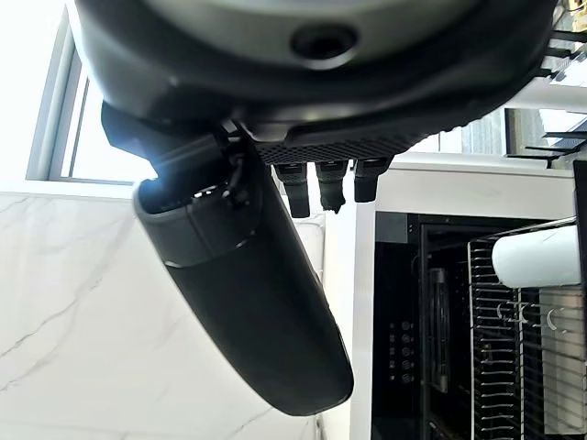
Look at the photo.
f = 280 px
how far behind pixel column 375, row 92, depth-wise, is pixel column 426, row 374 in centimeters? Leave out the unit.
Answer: 46.8
